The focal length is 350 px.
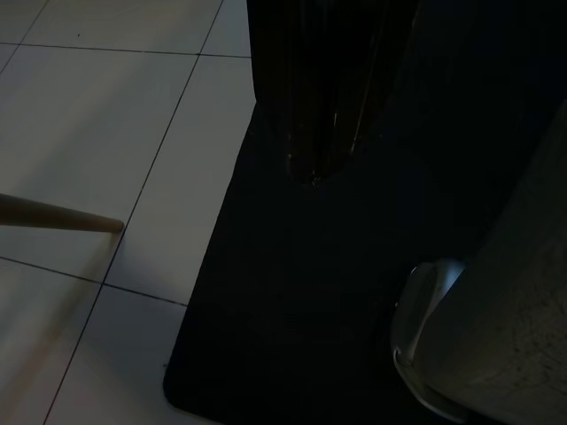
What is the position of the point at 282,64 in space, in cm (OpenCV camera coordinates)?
(0.0, -3.0, 6.7)

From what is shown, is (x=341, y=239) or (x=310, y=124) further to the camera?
(x=341, y=239)

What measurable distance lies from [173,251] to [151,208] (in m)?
0.085

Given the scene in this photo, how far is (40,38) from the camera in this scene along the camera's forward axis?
2.568ft

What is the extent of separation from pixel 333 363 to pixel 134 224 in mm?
359

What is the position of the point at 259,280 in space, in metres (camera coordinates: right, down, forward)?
(-0.033, 0.084, 0.477)

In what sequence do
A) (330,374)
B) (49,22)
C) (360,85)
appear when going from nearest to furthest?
(360,85) < (330,374) < (49,22)

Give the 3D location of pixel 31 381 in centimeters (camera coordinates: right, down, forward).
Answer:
(-35.1, 22.6, 48.2)

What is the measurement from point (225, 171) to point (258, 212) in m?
0.092

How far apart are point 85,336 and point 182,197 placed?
240 millimetres

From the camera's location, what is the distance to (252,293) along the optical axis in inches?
18.58

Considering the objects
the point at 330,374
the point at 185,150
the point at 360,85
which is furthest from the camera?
the point at 185,150

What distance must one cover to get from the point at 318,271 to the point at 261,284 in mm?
78

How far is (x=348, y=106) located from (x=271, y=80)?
17mm

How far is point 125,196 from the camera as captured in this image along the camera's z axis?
1.859ft

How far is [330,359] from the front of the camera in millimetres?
423

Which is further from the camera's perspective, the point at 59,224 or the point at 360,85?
the point at 59,224

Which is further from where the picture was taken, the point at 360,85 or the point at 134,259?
the point at 134,259

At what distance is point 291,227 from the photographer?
494mm

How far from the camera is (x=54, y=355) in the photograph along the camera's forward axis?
0.491m

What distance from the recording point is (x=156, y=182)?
0.566m

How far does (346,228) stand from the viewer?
0.476 m

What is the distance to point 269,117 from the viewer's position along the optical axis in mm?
81
